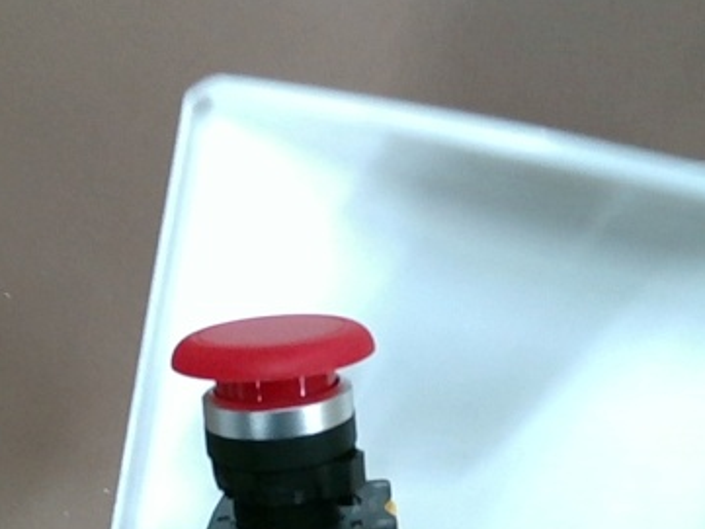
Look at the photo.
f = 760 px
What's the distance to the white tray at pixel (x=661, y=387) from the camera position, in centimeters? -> 27.7 cm
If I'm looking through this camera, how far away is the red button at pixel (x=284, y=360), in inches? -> 5.5 in
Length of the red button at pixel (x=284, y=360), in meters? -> 0.038 m
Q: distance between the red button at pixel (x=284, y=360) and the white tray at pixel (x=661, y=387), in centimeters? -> 18.9 cm
